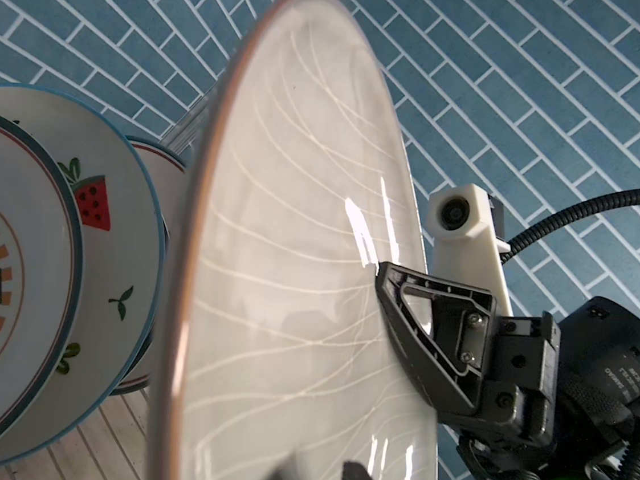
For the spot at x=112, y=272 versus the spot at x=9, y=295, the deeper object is the spot at x=112, y=272.
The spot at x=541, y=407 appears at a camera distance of 20.0 cm.
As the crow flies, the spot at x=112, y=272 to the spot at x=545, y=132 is 70.2 cm.
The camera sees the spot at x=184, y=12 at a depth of 60.4 cm.
